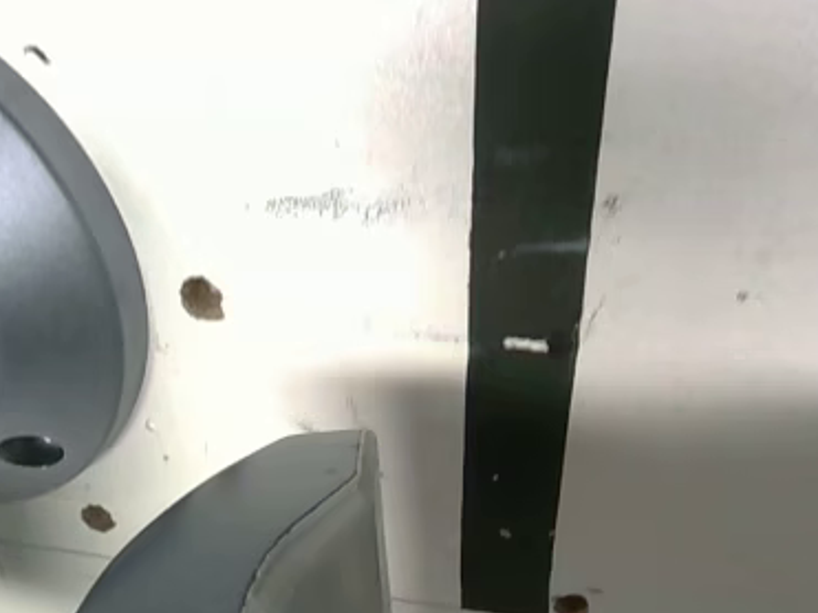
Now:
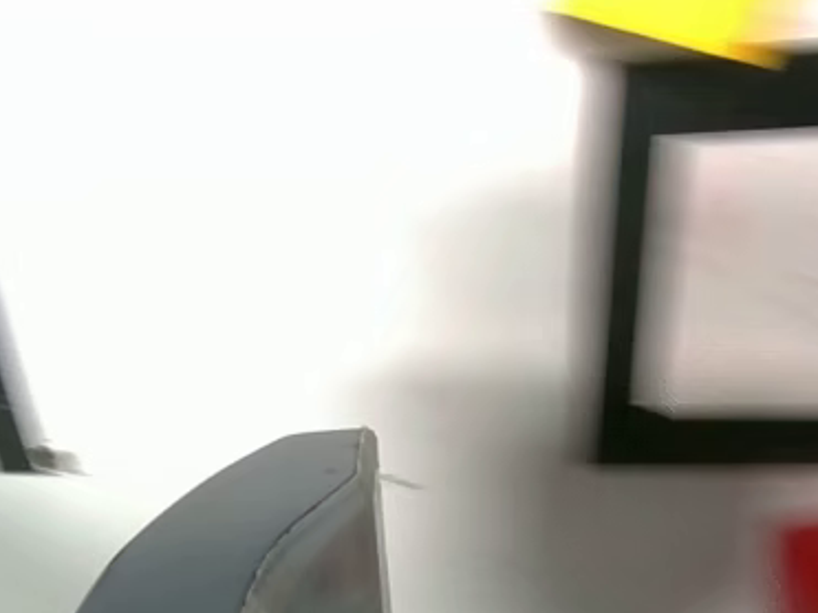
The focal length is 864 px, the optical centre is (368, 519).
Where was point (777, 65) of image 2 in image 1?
out of view
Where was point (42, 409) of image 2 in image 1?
[583, 547]
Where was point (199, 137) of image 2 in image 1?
out of view
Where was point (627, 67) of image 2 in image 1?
out of view
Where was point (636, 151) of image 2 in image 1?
out of view
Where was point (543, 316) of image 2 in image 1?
out of view
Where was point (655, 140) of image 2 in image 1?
out of view
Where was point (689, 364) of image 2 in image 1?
out of view
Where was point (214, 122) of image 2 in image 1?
out of view
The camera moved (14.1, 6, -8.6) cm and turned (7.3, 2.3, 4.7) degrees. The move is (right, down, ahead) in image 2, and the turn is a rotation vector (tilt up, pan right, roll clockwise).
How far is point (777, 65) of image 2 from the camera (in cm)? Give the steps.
In image 1: out of view, so can't triangulate
Depth ≈ 19.3 cm
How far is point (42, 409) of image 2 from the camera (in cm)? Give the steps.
In image 1: (583, 547)
Lens distortion: small
Without the rotation = (583, 547) rotated by (-7.3, -2.3, -4.7) degrees = (555, 641)
Parallax in x = 555 - 42 = 513 px
Pixels from centre = 555 - 368 = 187 px
Depth = (focal length * move right - pixels from centre * move ahead) / parallax = (864 * 14.1 - 187 * (-8.6)) / 513 = (12182.4 - (-1608.2)) / 513 = 13790.6 / 513 = 26.9 cm
